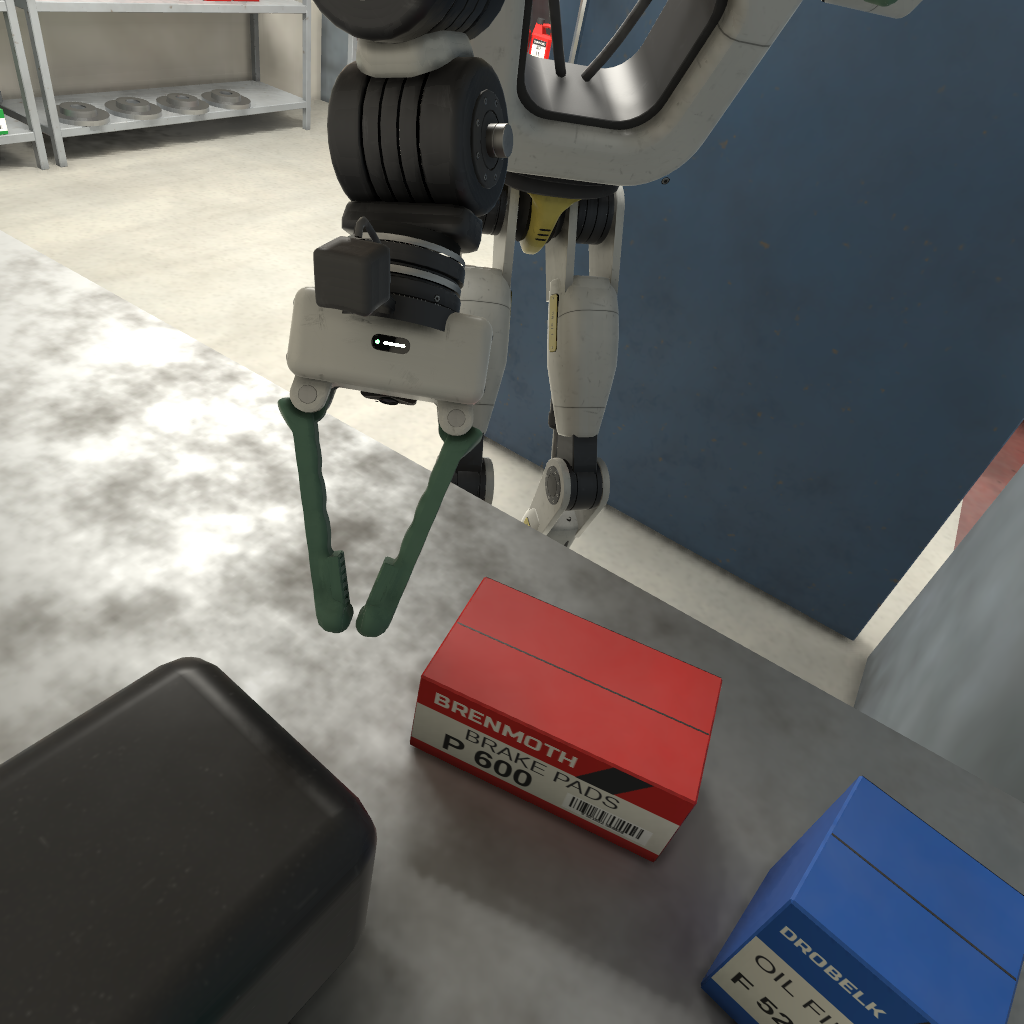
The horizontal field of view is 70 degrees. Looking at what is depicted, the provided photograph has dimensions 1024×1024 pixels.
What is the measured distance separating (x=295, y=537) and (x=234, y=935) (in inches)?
13.73

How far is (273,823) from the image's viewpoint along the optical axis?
26.9cm

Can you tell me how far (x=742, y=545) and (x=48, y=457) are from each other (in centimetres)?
161.4

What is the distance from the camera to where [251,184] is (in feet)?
11.145

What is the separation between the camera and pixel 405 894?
382mm

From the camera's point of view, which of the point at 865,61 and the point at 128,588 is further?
the point at 865,61

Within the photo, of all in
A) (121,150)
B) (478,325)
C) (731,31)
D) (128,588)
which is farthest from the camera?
(121,150)

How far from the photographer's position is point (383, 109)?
34.5 cm

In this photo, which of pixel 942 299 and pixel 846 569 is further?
pixel 846 569

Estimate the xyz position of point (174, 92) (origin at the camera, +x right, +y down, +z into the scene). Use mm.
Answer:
(-1737, -2159, 3747)

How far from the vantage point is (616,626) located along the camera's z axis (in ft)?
1.813

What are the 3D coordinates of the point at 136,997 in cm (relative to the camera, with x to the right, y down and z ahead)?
(-11.5, 14.9, 22.3)

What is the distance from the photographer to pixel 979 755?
36.35 inches

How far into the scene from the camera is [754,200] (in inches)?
57.95

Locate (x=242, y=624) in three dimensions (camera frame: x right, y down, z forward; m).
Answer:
(-0.182, 0.076, 0.491)

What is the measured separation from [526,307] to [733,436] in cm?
62.4

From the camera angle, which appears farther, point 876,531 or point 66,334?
point 876,531

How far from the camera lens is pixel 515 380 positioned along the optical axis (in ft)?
6.653

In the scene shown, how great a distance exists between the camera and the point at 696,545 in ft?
6.391

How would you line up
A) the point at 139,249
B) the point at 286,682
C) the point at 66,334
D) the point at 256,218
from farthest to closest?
1. the point at 256,218
2. the point at 139,249
3. the point at 66,334
4. the point at 286,682

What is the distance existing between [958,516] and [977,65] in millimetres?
1558

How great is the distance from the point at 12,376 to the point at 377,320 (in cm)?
47.1

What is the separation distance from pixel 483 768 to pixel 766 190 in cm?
139.5
